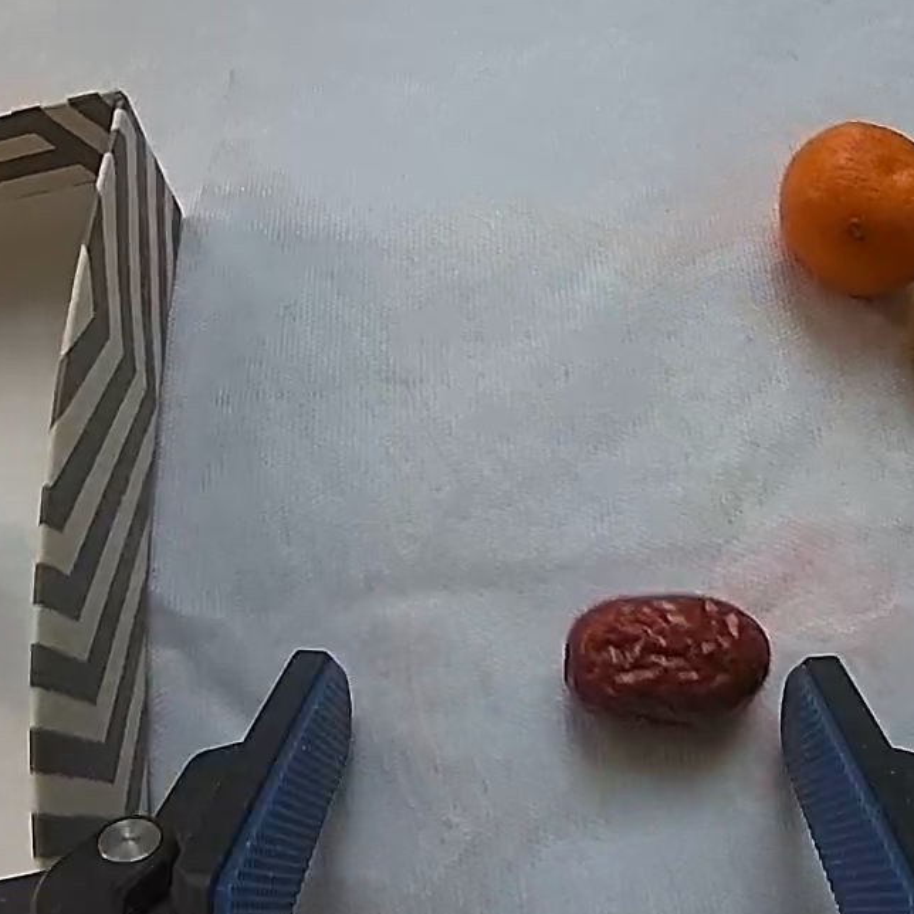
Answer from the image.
> Counting objects from the left edge of the photo, would the small orange at (860, 195) be counted before the red date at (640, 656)? Format: JSON
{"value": "no"}
> If this image were projected onto a thin screen and watched from behind the screen, would the small orange at (860, 195) appear to the left or right of the red date? Format: JSON
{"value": "left"}
